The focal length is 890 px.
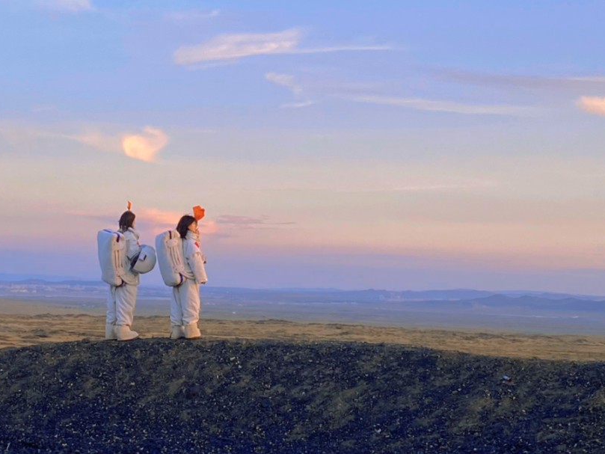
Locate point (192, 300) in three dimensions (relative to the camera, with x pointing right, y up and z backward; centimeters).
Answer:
(-184, -123, -1496)

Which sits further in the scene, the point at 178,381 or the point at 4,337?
the point at 4,337

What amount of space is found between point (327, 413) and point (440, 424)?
1524mm

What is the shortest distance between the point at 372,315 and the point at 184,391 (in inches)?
2463

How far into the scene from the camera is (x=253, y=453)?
11.0 metres

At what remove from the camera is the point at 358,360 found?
13192 mm

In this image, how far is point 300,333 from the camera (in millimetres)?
27270

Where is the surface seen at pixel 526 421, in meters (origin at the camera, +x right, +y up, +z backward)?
(2.73, -2.37, -10.96)

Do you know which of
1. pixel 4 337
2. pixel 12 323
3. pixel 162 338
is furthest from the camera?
pixel 12 323

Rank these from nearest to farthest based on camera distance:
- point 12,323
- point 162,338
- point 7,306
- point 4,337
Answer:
point 162,338, point 4,337, point 12,323, point 7,306

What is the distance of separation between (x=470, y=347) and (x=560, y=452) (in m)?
13.1

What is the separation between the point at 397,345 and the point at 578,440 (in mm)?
4257

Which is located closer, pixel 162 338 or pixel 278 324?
pixel 162 338

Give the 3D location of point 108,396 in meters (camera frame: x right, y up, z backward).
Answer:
(-2.75, -2.40, -12.65)

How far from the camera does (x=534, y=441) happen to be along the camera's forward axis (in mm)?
10472

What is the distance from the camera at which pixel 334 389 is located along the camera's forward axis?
12.4 m

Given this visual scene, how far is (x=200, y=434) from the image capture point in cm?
1161

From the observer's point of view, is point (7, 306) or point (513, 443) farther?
point (7, 306)

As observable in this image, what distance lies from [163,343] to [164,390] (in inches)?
59.6

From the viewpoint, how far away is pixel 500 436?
421 inches

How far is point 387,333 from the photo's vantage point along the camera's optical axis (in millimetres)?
30550

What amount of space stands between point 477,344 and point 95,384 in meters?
14.2

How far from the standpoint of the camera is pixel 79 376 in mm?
13154
